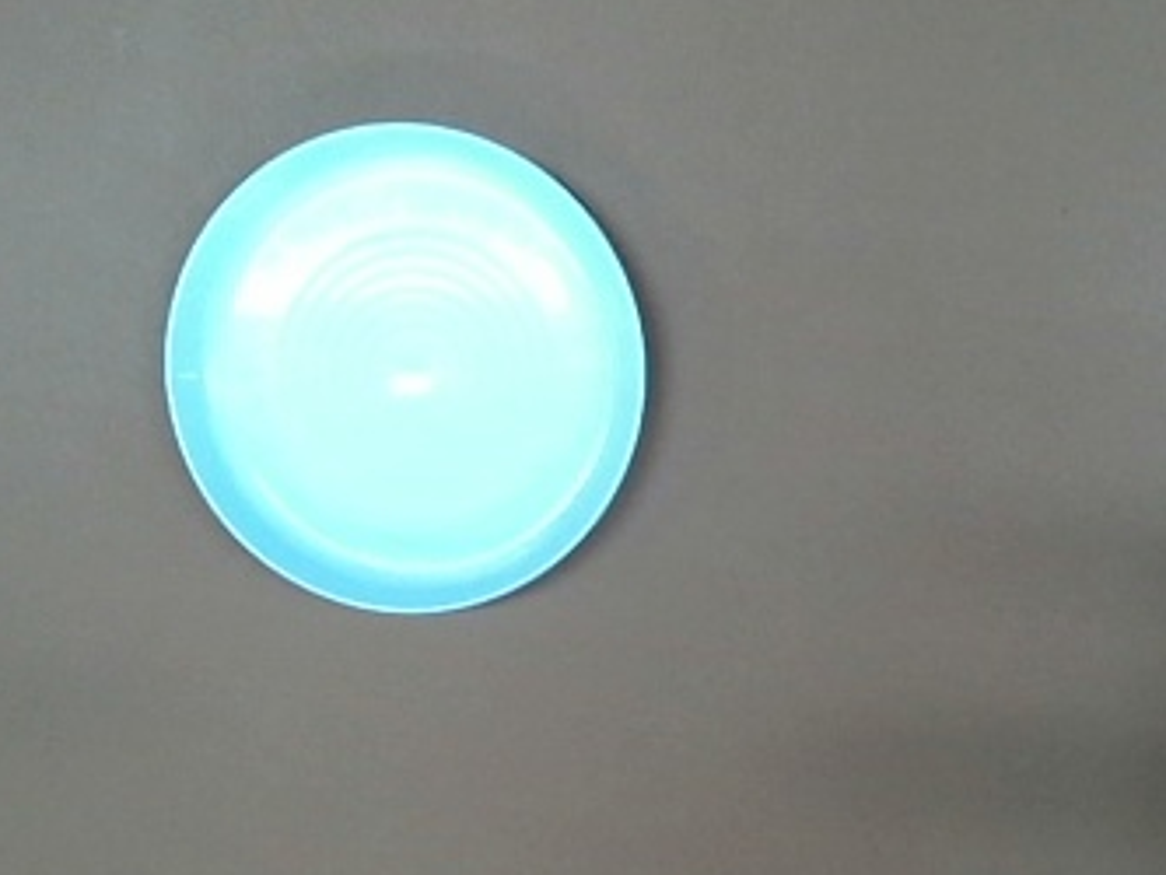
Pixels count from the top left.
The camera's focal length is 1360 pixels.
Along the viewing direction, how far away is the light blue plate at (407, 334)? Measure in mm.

I'd estimate 527 millimeters.

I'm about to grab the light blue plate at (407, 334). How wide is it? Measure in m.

About 0.185 meters.

